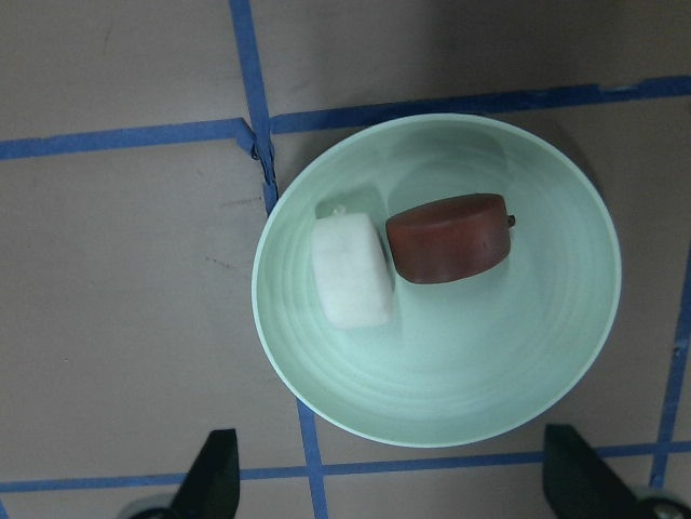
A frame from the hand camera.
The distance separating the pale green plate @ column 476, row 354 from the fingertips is 160 mm.
